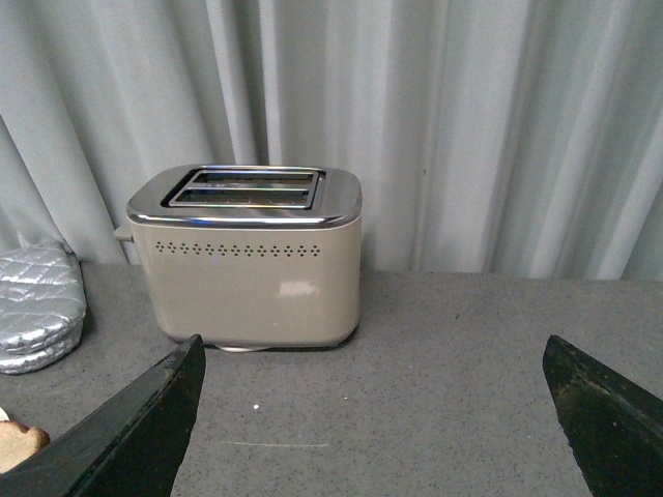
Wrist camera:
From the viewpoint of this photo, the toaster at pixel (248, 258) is 0.421 m away.
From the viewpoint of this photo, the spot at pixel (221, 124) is 0.581 m away.
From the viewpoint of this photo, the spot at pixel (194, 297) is 0.454 m away.
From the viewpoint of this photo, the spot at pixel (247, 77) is 0.553 m away.
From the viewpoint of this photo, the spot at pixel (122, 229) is 0.476 m away.
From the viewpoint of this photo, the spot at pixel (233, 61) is 0.523 m away.
